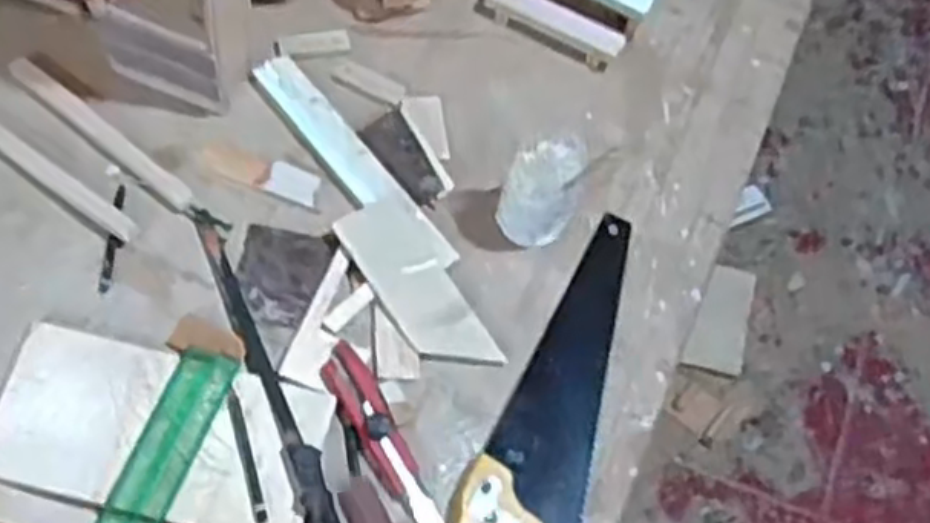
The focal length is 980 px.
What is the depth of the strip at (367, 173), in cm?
87.9
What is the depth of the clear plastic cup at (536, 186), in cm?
84.3
